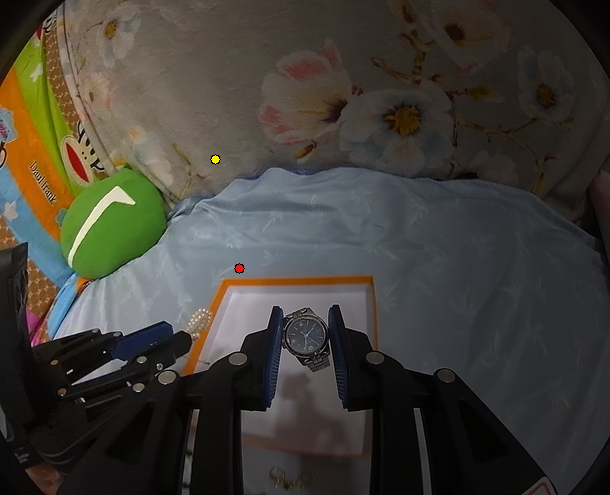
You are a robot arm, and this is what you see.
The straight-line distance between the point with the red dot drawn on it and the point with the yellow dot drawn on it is 26.7 cm.
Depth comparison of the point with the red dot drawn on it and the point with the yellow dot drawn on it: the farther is the point with the yellow dot drawn on it.
